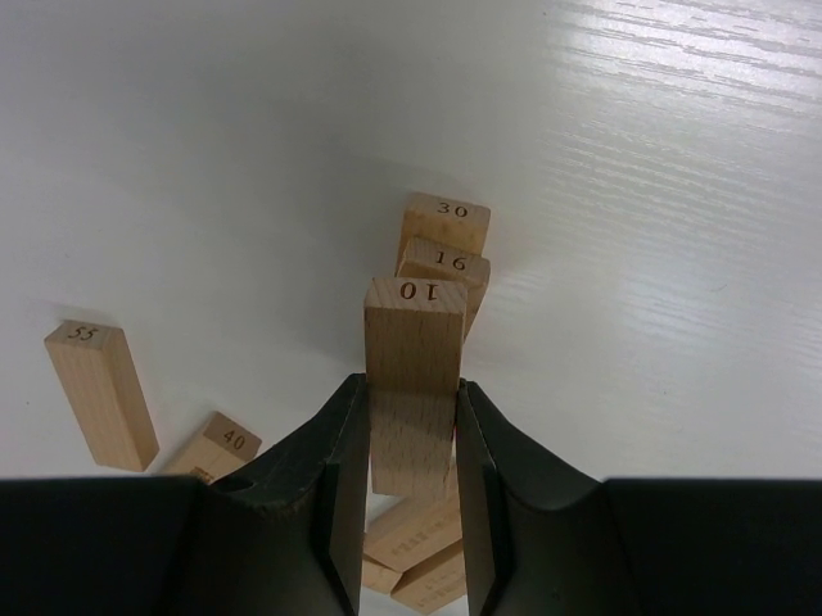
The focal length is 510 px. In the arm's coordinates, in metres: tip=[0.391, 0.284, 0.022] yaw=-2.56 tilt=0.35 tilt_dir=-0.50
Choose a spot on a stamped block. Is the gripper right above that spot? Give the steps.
Stamped block: pixel (224, 445)
Going straight down, the gripper lands at: (410, 387)
Offset right in the image ≈ -0.087 m
Offset up in the image ≈ -0.066 m
Image right, in the arm's axes = (cos(yaw), sin(yaw)) = (cos(-2.56), sin(-2.56)) = (-0.836, -0.549)
Image up, in the arm's axes = (-sin(yaw), cos(yaw)) = (0.549, -0.836)
Move = offset right × image right + offset up × image up = -0.087 × (-0.836, -0.549) + (-0.066) × (0.549, -0.836) = (0.036, 0.103) m
New position = tip + move = (0.391, 0.284) + (0.036, 0.103) = (0.427, 0.387) m
Distance to move = √(0.036² + 0.103²) = 0.109 m
Lined up (within 0.02 m)? 0.109 ≥ 0.02, so no
